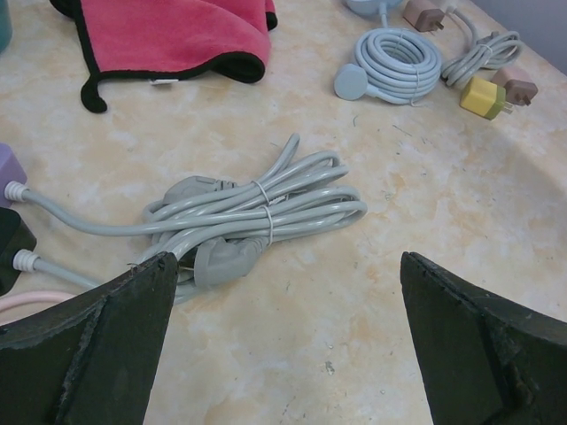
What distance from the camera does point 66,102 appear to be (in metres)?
0.343

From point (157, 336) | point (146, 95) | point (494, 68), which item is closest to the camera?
point (157, 336)

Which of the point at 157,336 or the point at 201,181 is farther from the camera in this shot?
the point at 201,181

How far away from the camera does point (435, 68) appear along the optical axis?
0.433 m

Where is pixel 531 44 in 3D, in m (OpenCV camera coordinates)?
(0.448, -0.304, 0.680)

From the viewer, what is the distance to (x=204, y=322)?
26.0 cm

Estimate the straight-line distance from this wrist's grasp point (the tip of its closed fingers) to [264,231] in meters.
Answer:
0.123

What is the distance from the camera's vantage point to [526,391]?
71mm

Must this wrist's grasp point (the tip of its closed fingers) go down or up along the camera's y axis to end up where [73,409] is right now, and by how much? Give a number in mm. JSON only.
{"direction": "down", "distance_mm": 21}

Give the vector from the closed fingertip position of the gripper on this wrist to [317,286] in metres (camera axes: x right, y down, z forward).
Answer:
(0.024, 0.037, 0.144)

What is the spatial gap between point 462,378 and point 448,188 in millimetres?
322

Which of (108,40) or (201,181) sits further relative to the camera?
(108,40)

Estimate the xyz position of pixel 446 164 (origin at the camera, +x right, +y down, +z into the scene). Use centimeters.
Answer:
(17.5, -5.2, 40.7)

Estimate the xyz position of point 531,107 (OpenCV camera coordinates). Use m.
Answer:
(0.336, -0.142, 0.510)

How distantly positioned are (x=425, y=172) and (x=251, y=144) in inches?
7.13

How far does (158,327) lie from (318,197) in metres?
0.175

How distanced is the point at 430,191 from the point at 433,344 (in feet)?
0.944

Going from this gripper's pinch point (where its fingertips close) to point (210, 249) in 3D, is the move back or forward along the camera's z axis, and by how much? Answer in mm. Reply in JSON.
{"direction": "forward", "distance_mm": 84}

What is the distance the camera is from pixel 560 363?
2.43 inches

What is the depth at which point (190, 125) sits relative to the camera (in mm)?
360

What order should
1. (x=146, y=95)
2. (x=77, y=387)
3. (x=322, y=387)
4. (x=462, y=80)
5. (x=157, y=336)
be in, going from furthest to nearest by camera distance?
(x=462, y=80) > (x=146, y=95) > (x=322, y=387) > (x=157, y=336) > (x=77, y=387)

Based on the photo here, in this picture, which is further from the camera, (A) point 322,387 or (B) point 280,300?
(B) point 280,300

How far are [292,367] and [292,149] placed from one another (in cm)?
17.1

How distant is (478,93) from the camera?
455mm

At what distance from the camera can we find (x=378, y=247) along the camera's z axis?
0.326 metres

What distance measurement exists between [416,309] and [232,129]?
279mm

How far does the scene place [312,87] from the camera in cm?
43.2
